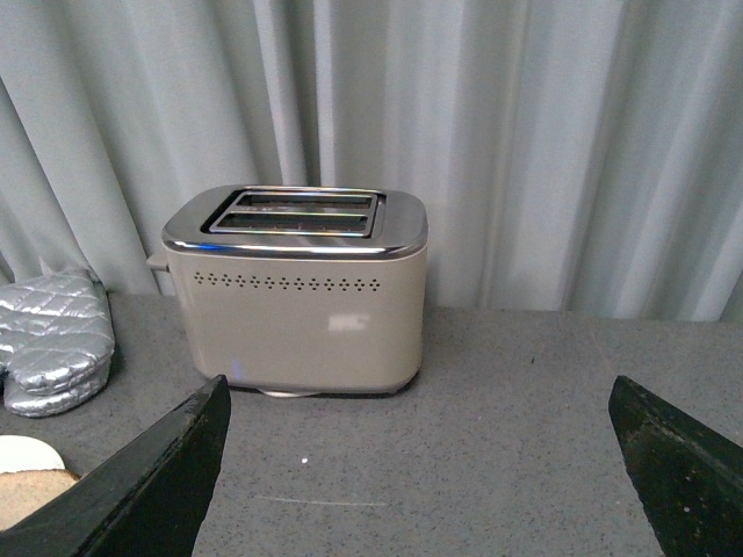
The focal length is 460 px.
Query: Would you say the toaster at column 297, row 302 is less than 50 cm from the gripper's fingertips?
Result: Yes.
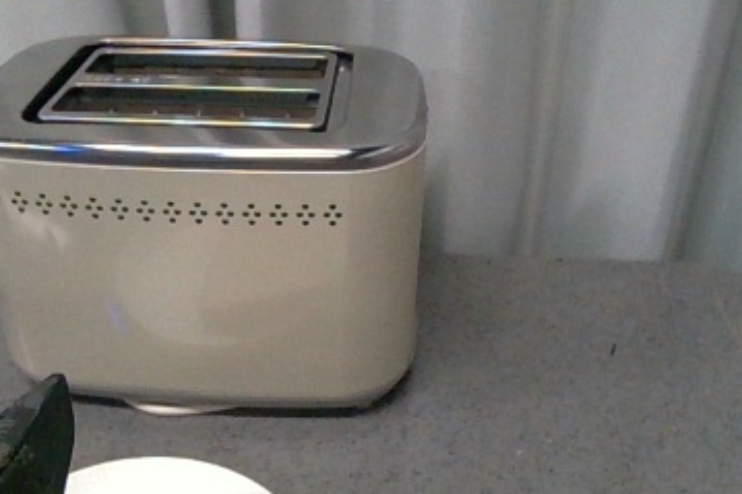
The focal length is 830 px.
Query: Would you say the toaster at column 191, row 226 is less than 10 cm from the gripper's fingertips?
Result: No.
